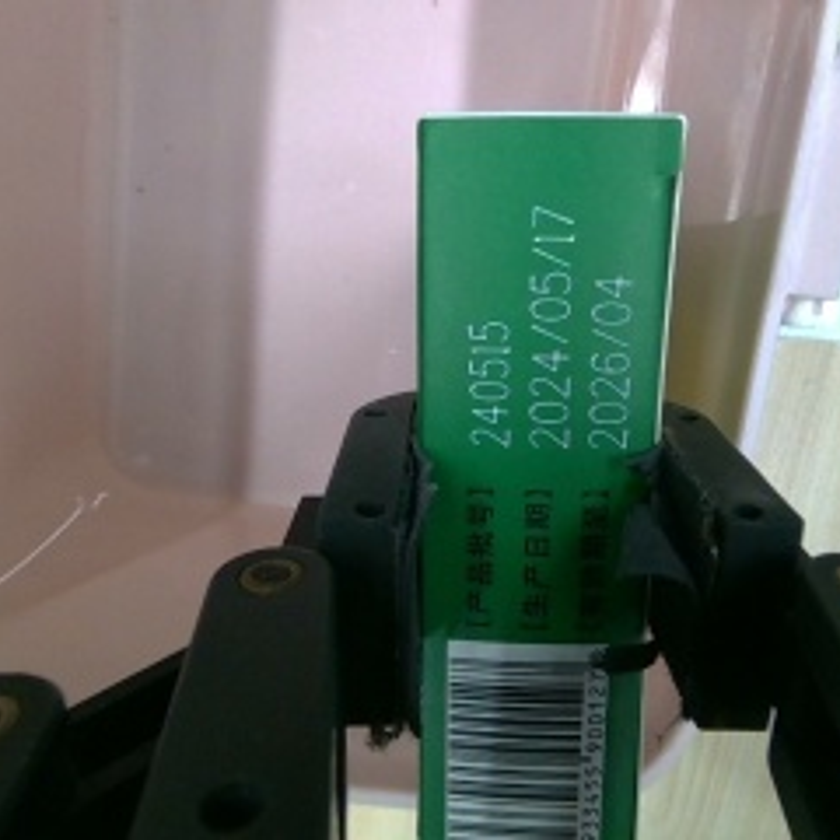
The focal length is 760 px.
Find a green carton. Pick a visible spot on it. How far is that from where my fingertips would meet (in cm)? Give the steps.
Where the fingertips would meet: pixel (522, 470), depth: about 11.4 cm
Green carton: pixel (551, 435), depth: about 9.0 cm
Forward = object depth - fingertip depth = 9.0 - 11.4 = -2.4 cm
Right of the fingertips: about 0.1 cm
Down from the fingertips: about -0.6 cm
Total distance = sqrt(forward^2 + right^2 + down^2) = sqrt((-2.4)^2 + 0.1^2 + (-0.6)^2) = 2.5 cm
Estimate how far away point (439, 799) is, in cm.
9.6
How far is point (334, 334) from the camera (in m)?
0.237
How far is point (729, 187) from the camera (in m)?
0.125
